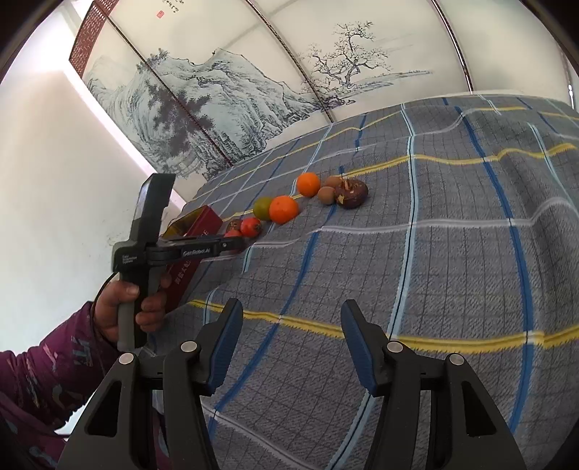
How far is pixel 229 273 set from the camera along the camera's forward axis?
12.00 inches

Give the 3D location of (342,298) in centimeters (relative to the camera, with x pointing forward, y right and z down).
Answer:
(18.1, 4.4, 4.5)

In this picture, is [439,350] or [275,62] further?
[275,62]

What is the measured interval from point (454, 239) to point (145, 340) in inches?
13.68

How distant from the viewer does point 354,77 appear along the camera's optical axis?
1.691 ft

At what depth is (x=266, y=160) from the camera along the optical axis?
60.9 cm

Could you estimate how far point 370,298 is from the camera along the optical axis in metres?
0.168

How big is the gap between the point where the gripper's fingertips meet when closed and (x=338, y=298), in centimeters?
6.8

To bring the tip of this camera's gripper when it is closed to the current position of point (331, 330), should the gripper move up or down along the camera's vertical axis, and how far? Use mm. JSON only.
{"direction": "down", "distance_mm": 32}

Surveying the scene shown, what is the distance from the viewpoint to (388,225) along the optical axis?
0.686ft

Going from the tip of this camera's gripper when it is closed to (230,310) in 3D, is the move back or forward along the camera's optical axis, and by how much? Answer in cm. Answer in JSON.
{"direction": "back", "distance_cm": 2.9}

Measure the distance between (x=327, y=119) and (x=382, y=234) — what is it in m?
0.632

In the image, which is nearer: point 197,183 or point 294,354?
point 294,354

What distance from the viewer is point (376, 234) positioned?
210 millimetres

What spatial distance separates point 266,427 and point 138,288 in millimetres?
184

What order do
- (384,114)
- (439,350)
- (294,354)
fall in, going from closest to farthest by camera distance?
(439,350)
(294,354)
(384,114)

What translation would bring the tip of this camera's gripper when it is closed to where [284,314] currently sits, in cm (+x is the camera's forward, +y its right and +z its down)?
(7.2, -0.7, 2.8)

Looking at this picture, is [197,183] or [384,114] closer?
[384,114]

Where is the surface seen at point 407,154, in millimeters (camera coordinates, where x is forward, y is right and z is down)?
(241, 150, -117)

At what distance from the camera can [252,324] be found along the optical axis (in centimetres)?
20.9

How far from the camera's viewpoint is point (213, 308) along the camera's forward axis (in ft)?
0.796

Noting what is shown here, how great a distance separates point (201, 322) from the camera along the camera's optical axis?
9.69 inches

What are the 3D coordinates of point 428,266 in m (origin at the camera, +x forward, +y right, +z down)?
(0.156, 0.112, 0.018)

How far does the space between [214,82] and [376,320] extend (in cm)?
89.4

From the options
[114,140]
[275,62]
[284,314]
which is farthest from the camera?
[114,140]

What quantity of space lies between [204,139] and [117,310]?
0.874 m

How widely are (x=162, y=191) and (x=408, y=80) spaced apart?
0.682 metres
